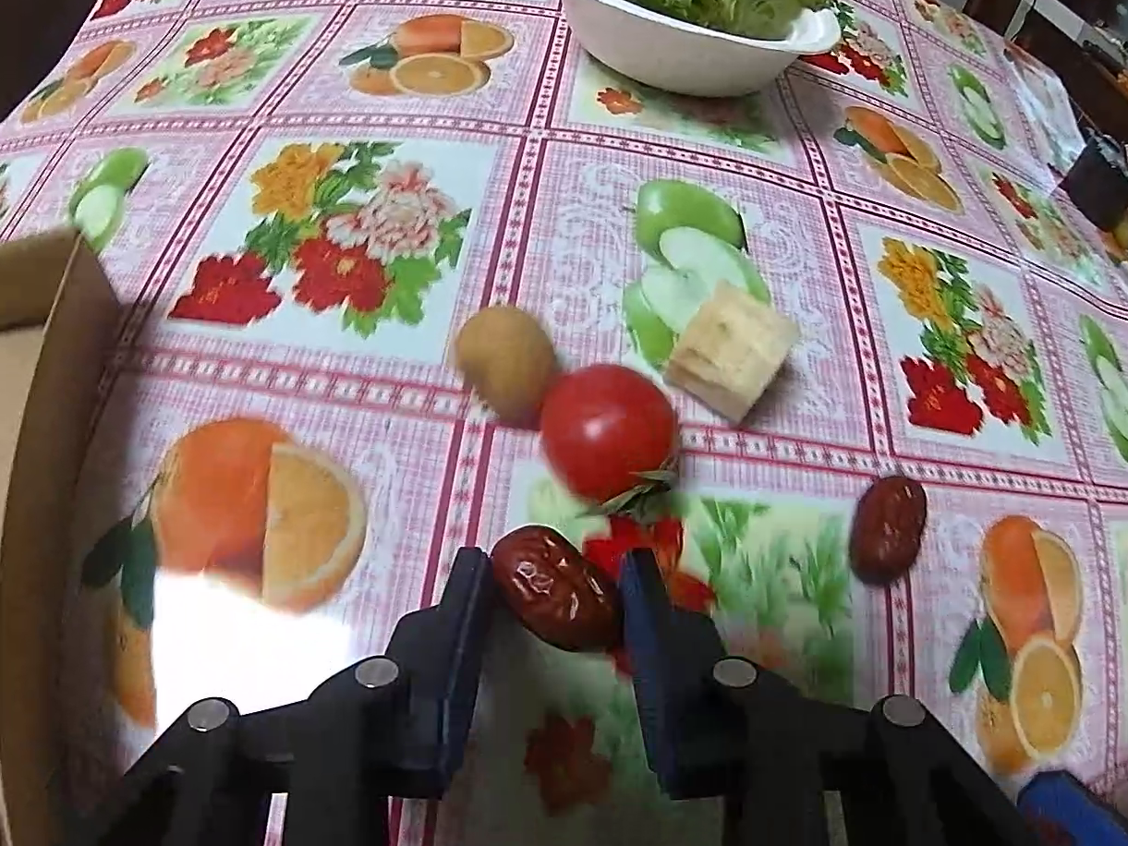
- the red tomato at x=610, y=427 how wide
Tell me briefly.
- The red tomato at x=610, y=427: about 3.0 centimetres.
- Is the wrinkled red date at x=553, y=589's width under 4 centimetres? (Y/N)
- Y
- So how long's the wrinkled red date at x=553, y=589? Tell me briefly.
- 3.3 centimetres.
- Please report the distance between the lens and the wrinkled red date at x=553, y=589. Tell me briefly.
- It's roughly 11.1 centimetres from the lens.
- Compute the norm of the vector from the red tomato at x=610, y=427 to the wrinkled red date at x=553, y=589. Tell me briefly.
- Roughly 3.6 centimetres.
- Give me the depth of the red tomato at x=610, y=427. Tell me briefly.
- 12.1 centimetres, roughly.
